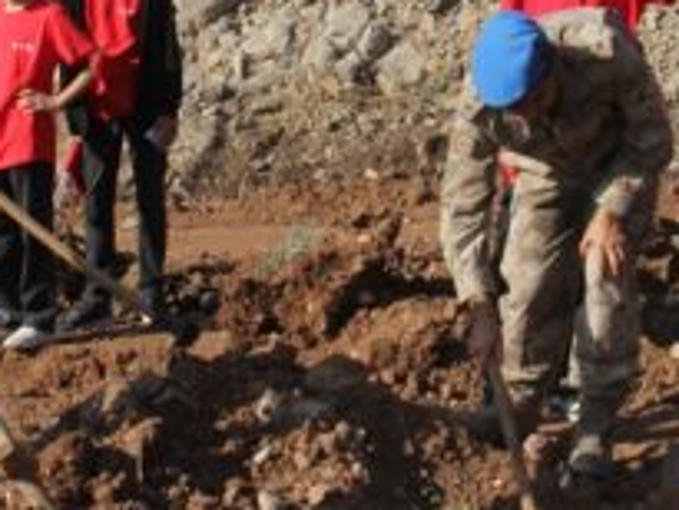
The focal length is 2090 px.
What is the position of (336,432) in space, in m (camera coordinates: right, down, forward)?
(-0.01, 0.50, 5.95)

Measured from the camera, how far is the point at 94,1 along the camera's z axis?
7934 mm

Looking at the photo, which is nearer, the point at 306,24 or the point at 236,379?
the point at 236,379

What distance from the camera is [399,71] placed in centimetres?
1251

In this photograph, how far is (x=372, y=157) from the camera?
1173 centimetres

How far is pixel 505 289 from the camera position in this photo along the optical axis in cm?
609

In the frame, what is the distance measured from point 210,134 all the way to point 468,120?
6.42 meters

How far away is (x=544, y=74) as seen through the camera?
5.34 metres

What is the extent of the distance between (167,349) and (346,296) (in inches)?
31.6

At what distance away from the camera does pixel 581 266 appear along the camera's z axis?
607cm

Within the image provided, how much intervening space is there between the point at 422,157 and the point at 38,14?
408cm

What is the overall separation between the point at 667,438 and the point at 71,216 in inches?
209

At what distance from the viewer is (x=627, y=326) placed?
588 cm

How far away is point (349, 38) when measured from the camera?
1288 centimetres

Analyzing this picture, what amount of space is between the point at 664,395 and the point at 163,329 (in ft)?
7.16

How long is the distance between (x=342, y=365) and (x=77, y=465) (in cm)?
120

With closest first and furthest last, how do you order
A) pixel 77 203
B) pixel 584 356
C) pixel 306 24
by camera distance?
pixel 584 356, pixel 77 203, pixel 306 24

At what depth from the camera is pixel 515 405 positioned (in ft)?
20.2

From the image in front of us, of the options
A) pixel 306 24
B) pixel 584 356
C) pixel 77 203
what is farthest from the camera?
pixel 306 24

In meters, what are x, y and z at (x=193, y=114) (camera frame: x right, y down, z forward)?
(-0.86, -0.83, 12.32)

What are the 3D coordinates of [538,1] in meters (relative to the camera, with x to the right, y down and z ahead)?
(0.66, -0.84, 6.88)
